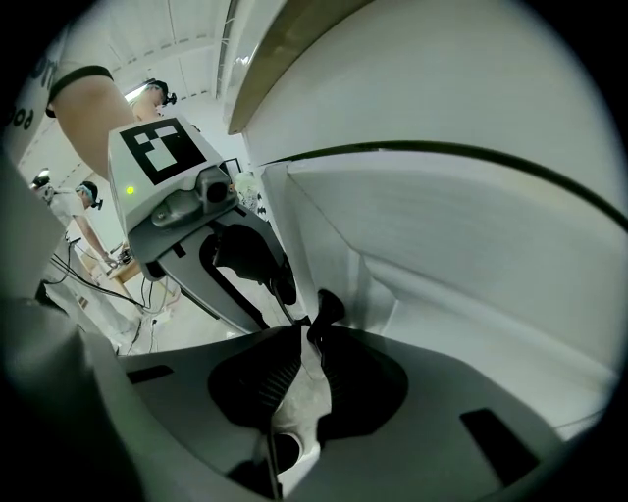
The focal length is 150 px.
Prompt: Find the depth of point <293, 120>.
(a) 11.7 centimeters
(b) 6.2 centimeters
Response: (a)

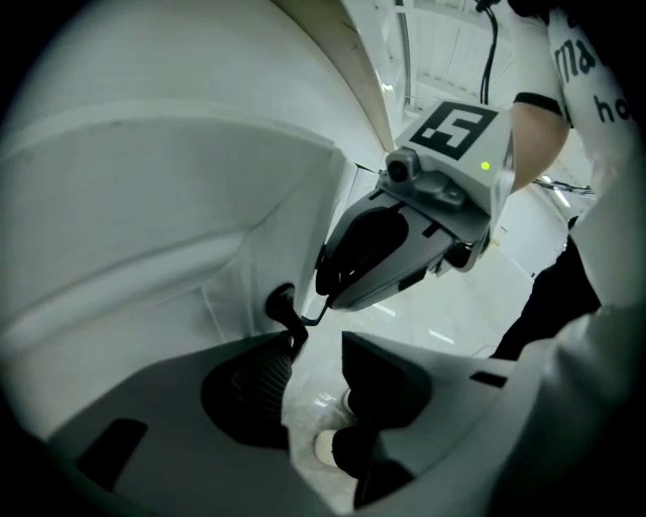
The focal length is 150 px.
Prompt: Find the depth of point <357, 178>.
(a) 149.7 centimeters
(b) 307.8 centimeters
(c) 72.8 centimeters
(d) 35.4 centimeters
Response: (d)

